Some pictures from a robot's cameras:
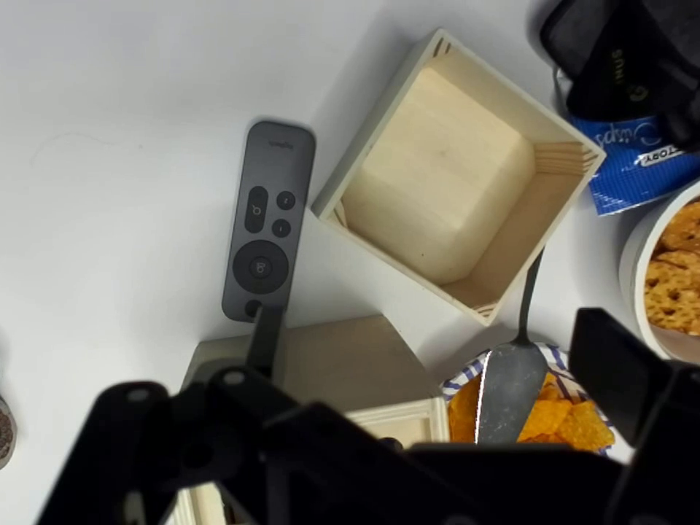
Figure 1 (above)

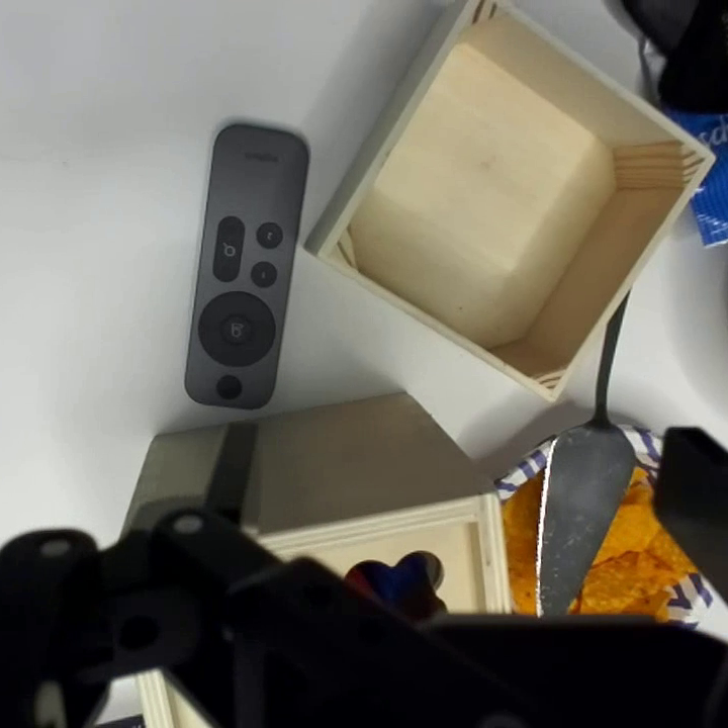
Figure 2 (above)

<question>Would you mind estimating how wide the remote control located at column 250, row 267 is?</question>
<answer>~5 centimetres.</answer>
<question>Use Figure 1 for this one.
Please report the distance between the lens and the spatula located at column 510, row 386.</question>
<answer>~38 centimetres.</answer>
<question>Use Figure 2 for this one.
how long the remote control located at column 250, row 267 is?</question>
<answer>~14 centimetres.</answer>
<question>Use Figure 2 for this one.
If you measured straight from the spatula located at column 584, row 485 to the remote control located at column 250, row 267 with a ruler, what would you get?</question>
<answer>~20 centimetres.</answer>
